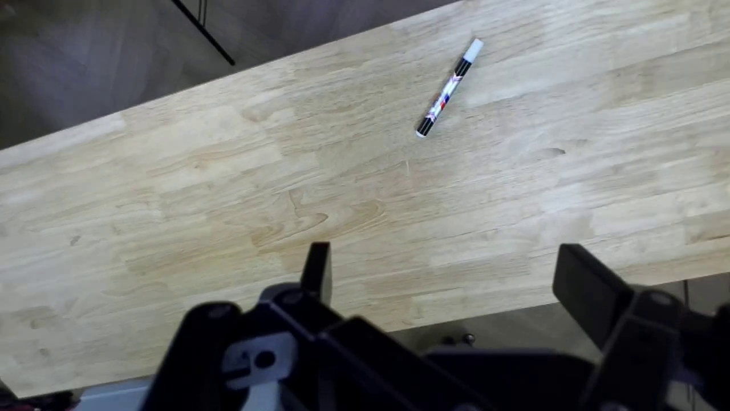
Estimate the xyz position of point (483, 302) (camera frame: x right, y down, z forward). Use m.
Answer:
(0.208, 0.170, 0.749)

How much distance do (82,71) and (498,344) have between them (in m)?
1.733

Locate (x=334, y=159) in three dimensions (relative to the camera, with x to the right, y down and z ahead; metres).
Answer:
(-0.051, -0.074, 0.645)

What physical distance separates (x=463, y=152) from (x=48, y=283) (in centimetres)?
81.7

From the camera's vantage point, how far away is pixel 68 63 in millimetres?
1328

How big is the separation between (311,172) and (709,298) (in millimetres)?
1592

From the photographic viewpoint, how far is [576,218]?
65.7 centimetres

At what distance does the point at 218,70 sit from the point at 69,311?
0.788 meters

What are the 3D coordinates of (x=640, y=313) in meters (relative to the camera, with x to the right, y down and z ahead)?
(0.070, 0.027, 0.108)

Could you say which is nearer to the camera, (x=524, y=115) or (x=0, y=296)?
(x=524, y=115)

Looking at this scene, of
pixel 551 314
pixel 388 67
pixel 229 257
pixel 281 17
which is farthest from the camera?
pixel 551 314

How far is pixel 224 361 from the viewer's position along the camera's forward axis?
9.5cm

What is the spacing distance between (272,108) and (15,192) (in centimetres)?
49.5

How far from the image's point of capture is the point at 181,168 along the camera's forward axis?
2.208ft

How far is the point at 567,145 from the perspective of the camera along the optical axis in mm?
605

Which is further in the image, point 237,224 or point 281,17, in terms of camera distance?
point 281,17

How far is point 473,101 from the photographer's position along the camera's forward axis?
0.587 m

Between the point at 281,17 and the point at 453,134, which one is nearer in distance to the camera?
the point at 453,134

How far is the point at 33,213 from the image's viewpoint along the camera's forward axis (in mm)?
739

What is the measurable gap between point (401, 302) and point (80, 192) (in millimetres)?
586

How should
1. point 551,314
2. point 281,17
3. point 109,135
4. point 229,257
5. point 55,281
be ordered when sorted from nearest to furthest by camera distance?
point 109,135, point 229,257, point 55,281, point 281,17, point 551,314

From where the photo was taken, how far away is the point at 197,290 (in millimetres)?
786

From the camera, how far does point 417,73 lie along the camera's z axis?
576mm
